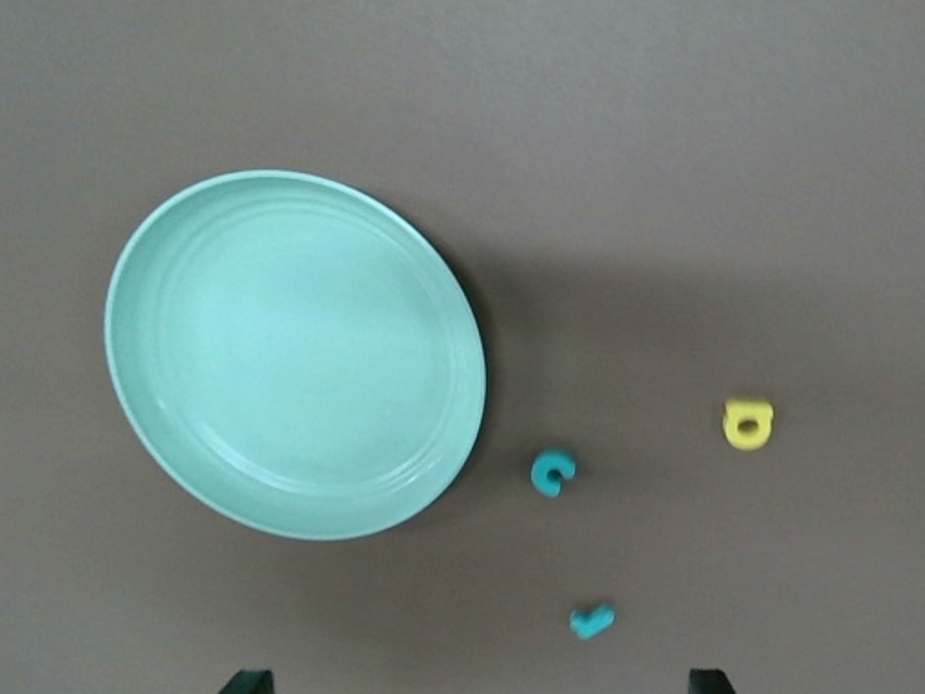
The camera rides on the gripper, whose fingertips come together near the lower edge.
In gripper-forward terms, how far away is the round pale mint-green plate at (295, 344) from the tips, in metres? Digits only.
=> 0.221
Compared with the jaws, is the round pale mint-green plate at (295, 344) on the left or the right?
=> left
